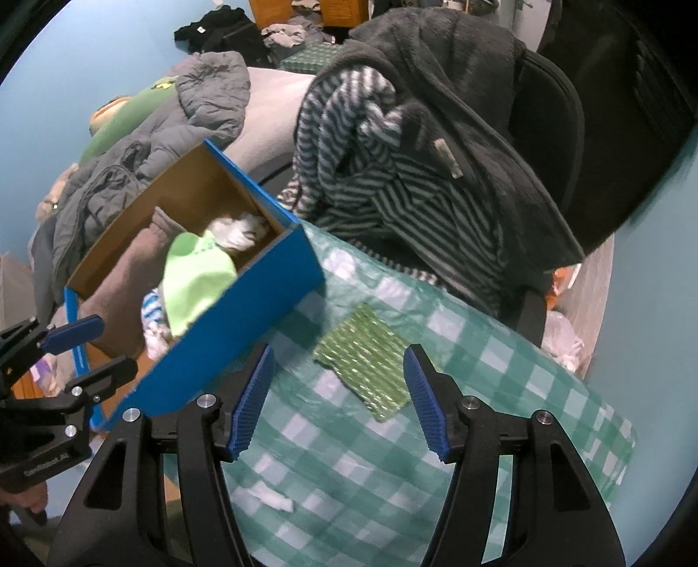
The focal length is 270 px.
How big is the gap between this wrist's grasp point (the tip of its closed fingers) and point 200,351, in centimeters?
15.7

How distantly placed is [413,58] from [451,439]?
41.1 cm

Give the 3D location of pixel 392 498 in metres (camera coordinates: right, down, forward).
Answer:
(0.056, 0.220, 0.205)

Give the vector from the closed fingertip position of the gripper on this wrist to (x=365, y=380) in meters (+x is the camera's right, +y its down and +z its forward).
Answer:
(0.026, 0.059, 0.120)

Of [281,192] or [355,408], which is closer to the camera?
[355,408]

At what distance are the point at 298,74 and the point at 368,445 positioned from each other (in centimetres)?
144.4

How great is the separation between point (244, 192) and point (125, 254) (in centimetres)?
17.3

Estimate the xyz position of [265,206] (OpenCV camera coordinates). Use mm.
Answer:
(-72, -74, 251)

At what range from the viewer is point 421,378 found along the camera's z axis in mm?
94

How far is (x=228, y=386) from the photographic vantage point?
0.281ft

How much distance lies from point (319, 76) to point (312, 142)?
12.2 centimetres

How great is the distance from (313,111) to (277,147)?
0.564 meters

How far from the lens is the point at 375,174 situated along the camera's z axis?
1.477 feet

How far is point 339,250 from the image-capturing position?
31.9 cm

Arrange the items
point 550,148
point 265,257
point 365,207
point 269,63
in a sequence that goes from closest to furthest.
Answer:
point 265,257 → point 550,148 → point 365,207 → point 269,63

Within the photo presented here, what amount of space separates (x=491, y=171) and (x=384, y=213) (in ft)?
0.728

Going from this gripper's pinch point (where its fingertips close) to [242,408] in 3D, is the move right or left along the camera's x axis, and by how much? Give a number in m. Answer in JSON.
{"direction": "left", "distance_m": 0.032}

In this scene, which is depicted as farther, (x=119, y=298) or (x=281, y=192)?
(x=281, y=192)

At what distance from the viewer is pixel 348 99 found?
1.034 feet

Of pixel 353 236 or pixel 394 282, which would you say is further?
pixel 353 236

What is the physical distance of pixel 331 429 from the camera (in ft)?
0.799

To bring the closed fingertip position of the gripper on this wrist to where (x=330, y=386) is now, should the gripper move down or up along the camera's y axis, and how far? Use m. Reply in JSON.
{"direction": "down", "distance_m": 0.070}

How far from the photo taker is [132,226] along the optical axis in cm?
28.7

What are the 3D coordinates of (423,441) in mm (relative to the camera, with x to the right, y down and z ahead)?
(86, 159, 226)

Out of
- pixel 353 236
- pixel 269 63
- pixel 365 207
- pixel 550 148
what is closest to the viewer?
pixel 550 148

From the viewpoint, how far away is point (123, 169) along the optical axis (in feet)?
2.376

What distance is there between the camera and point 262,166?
0.509 m
